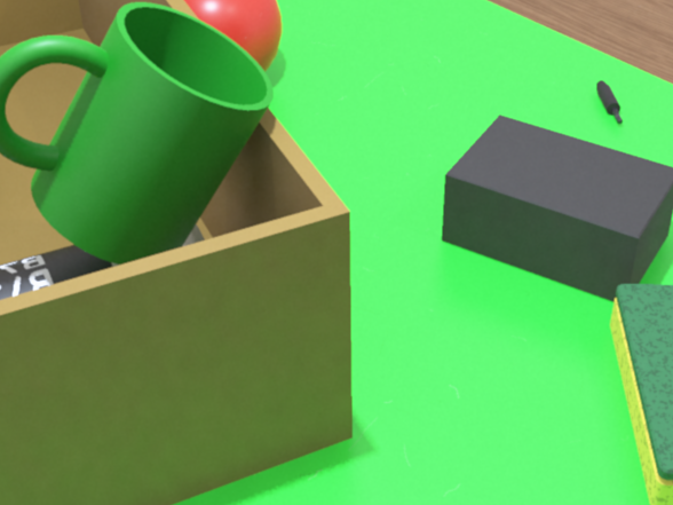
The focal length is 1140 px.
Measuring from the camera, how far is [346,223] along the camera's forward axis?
1.337 ft

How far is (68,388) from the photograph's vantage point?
0.40 metres

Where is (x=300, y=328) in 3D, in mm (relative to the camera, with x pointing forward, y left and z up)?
(429, 13, -28)

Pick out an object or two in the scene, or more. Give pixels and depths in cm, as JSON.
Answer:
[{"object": "box", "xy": [559, 206], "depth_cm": 53.2}, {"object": "plug", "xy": [609, 100], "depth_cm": 66.8}, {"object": "mug", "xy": [133, 128], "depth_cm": 41.7}]

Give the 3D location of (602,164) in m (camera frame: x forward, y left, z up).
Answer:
(0.558, -0.131, 0.043)

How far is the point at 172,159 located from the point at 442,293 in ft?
0.58

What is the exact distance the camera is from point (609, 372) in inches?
19.99

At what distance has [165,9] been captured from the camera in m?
0.45

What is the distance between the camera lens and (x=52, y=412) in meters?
0.40

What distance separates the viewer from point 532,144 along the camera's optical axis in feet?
1.88

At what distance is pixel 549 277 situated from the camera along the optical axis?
0.56m

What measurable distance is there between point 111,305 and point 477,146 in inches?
9.80

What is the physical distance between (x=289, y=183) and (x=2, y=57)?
0.11m

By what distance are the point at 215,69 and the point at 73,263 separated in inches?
3.90

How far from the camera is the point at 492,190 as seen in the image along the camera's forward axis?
544 millimetres
